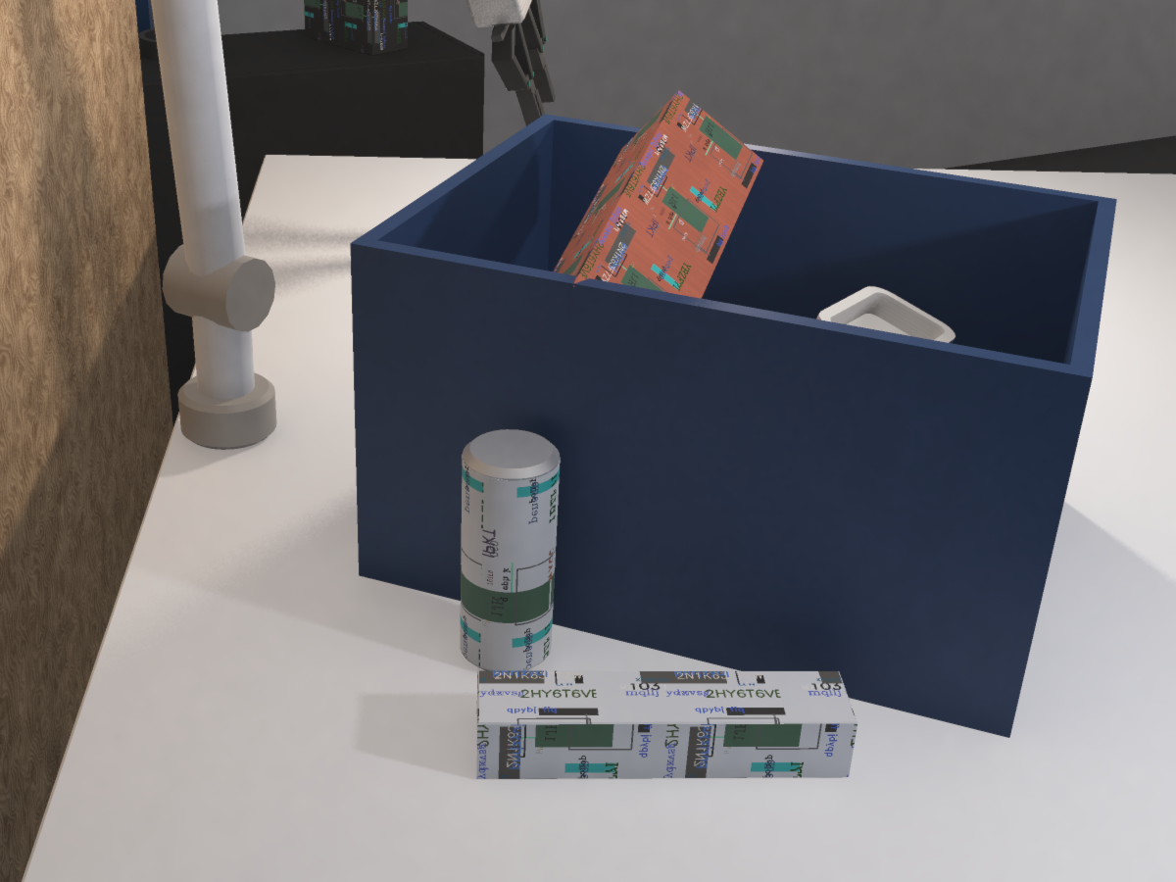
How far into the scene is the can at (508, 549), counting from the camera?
~80.8 centimeters
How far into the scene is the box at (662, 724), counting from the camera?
~76.2 centimeters
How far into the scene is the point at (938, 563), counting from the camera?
~79.3 centimeters
